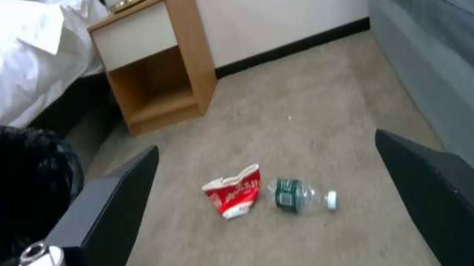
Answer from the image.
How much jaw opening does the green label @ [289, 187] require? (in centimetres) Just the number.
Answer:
6.0
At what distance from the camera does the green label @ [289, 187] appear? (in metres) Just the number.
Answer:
0.687
